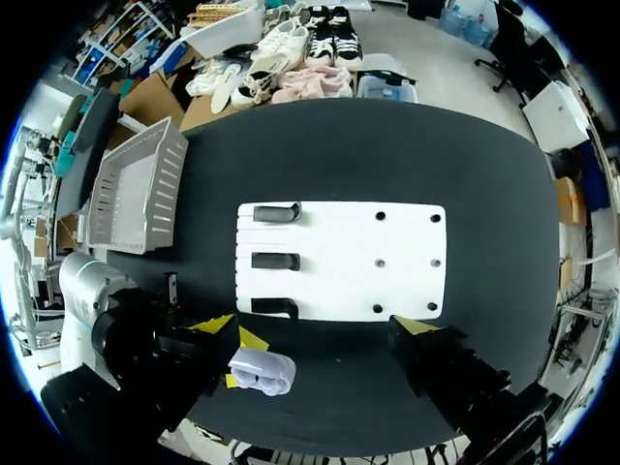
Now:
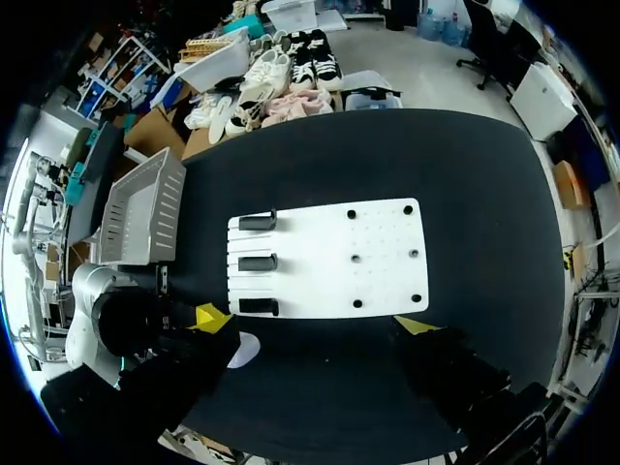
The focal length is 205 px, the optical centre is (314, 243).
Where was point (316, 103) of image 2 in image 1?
[335, 81]
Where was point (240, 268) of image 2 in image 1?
[254, 265]
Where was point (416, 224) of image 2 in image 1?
[441, 233]
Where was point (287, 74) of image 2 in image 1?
[304, 47]
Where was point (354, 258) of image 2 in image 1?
[378, 262]
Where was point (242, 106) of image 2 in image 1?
[253, 75]
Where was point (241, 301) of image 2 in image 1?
[254, 301]
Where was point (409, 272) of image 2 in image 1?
[429, 281]
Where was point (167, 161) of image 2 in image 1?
[167, 133]
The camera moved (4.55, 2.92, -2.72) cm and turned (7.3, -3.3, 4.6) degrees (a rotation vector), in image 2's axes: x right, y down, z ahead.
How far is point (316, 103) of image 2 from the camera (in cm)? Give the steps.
Same point in image 1: (335, 81)
Lens distortion: too large to triangulate
Depth ≈ 53.2 cm
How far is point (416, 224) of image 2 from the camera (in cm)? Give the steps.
Same point in image 1: (441, 233)
Lens distortion: too large to triangulate
Depth ≈ 25.9 cm
